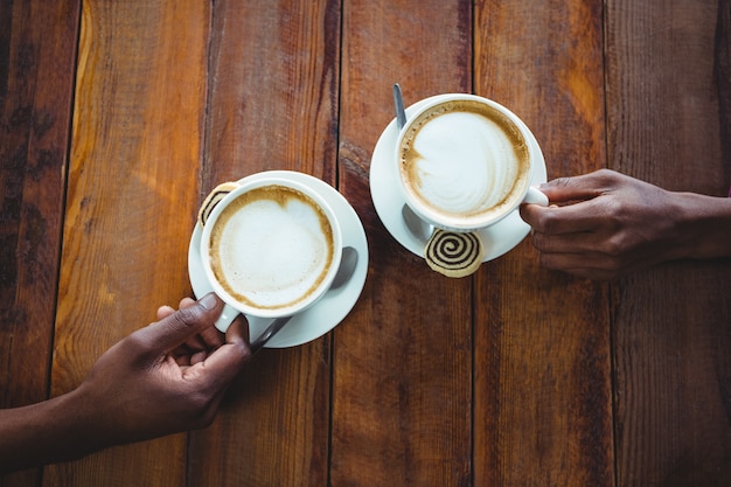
From the lens, the metal spoon at (405, 210) is about 79.9 centimeters away.
The white coffee cup at (270, 249) lies at roughly 76.9 centimeters from the camera.
The camera is separated from the swirl cookie at (453, 254) by 78.1 centimeters.
